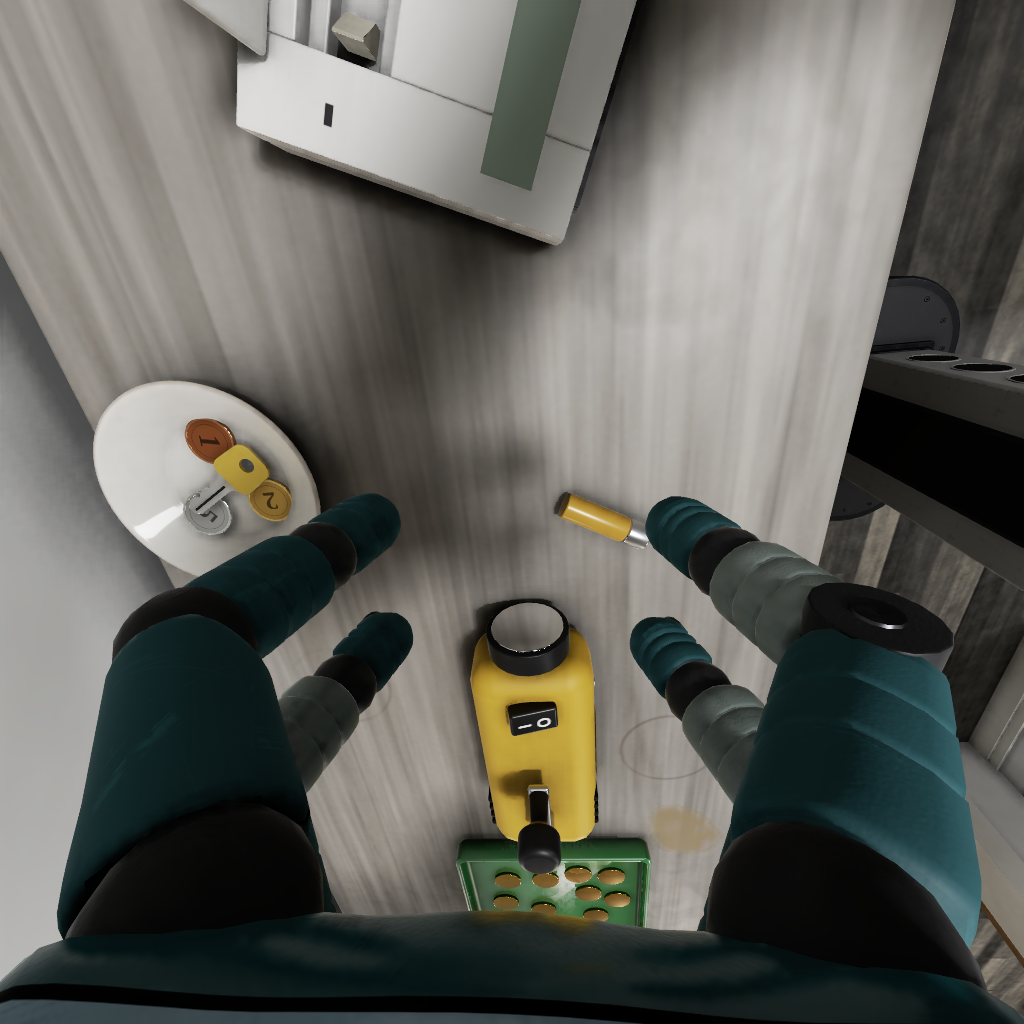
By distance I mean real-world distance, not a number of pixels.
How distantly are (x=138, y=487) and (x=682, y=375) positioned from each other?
0.276m

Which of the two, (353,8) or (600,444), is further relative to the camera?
(600,444)

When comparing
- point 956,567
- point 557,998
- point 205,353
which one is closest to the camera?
point 557,998

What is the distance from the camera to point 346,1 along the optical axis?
0.489 feet

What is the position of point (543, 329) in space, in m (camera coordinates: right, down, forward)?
(0.014, -0.083, 0.207)

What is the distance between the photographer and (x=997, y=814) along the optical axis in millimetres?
1317

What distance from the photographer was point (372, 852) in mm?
409

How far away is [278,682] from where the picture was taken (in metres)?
0.317

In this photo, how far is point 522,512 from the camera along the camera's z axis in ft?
0.818

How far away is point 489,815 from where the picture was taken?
37.7 centimetres

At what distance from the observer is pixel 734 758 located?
9.1 centimetres

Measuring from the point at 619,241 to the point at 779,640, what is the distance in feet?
0.581

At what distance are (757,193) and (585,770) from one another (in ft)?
0.984

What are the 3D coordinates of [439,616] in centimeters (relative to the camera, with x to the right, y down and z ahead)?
(-4.5, 6.5, 28.5)

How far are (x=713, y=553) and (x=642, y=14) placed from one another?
0.194m

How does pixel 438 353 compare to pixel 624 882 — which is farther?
pixel 624 882

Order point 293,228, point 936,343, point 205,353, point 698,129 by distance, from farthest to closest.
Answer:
point 936,343, point 205,353, point 293,228, point 698,129

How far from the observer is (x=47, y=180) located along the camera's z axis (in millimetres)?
190

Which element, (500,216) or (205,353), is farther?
(205,353)

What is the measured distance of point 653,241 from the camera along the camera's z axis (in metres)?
0.190

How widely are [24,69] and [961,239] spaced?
1.334 m

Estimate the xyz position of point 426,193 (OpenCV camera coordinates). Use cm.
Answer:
(-3.0, -11.1, 16.0)

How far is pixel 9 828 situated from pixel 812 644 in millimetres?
335
